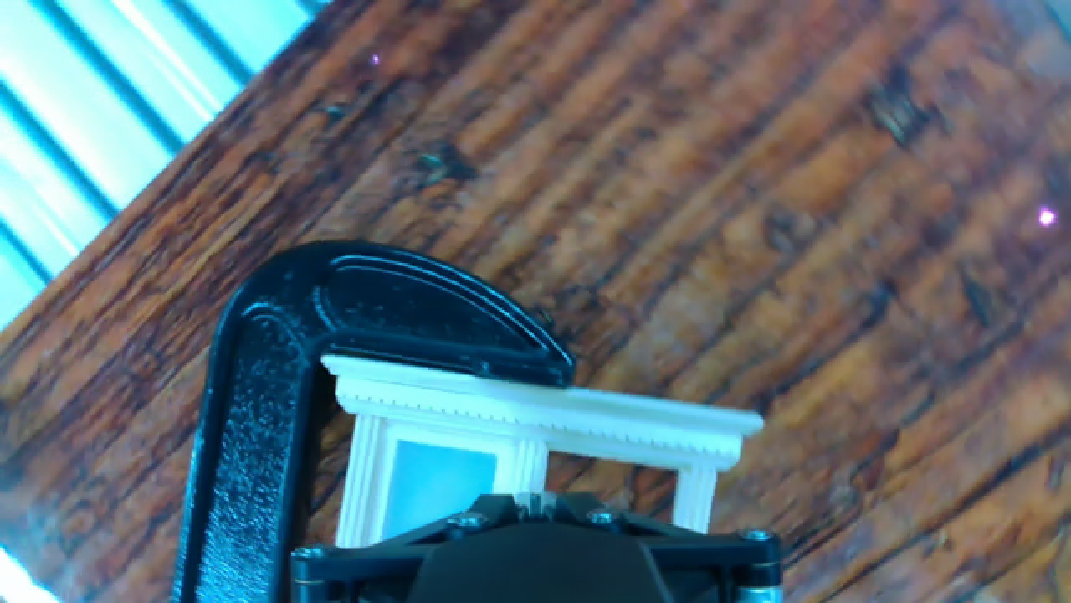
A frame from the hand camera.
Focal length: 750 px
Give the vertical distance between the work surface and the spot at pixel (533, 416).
0.021 m
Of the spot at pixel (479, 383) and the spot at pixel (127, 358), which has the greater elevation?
The spot at pixel (479, 383)
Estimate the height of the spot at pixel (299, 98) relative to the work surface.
0.000 m
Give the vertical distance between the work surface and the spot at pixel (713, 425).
0.021 m
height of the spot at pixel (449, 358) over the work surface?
0.022 m
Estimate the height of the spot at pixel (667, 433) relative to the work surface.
0.020 m
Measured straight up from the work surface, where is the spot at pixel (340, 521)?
0.016 m
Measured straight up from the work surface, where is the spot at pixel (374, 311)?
0.017 m
